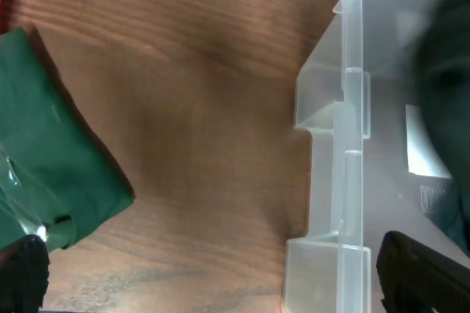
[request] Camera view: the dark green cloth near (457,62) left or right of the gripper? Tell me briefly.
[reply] Right, I think.
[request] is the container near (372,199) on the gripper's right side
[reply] yes
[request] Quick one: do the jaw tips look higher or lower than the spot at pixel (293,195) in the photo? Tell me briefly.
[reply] In the photo, the jaw tips appear lower than the spot at pixel (293,195).
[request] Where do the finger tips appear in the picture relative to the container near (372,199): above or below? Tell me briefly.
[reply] The finger tips appear below the container near (372,199) in the picture.
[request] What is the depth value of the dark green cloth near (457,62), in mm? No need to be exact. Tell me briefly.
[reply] Close to 211 mm.
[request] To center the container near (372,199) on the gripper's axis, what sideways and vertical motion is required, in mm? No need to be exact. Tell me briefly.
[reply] It's 156 mm right and 129 mm down.
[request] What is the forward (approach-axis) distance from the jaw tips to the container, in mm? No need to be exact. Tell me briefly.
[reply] That'd be 190 mm.
